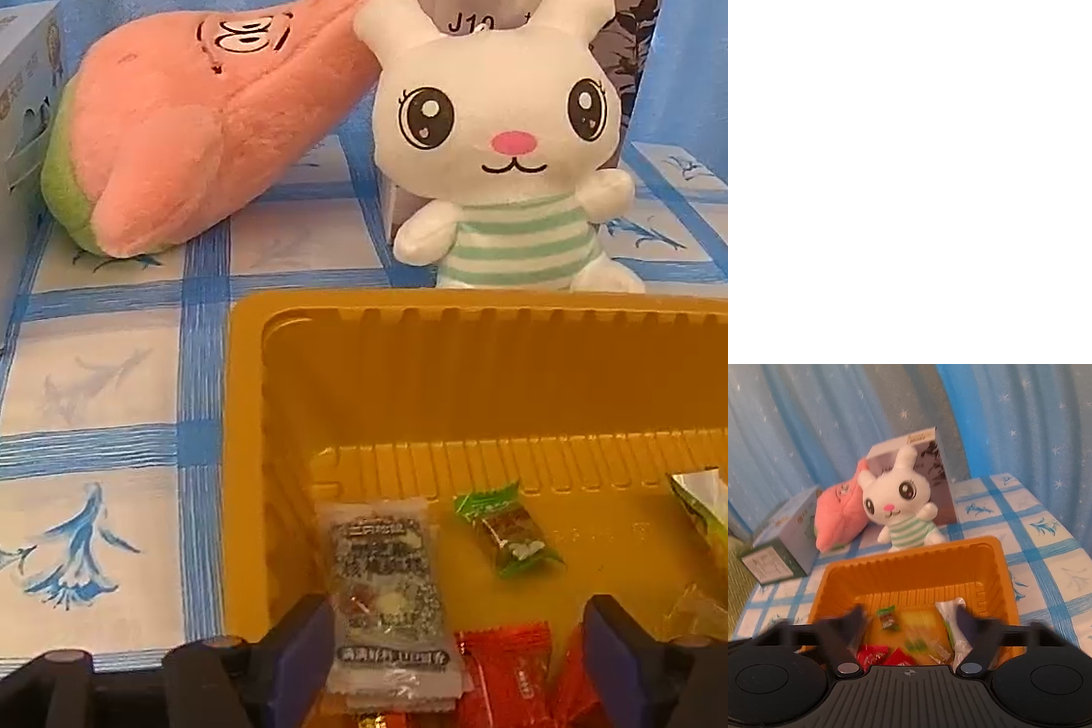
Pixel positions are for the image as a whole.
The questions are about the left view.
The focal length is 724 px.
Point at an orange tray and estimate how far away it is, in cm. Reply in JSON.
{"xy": [249, 443], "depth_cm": 22.2}
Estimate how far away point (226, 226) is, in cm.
41.9
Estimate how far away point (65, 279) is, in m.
0.363
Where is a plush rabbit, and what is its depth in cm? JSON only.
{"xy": [510, 143], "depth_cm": 30.5}
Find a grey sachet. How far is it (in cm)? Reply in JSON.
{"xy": [385, 598], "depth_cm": 23.2}
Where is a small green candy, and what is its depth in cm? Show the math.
Location: (507, 530)
Endpoints: (482, 491), (528, 573)
Size in the image = sqrt((528 - 482)^2 + (573 - 491)^2) = 94 px
True size: about 3.7 cm
Depth = focal length * true size / size in the image = 724 * 3.7 / 94 = 28.5 cm
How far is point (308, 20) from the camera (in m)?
0.334
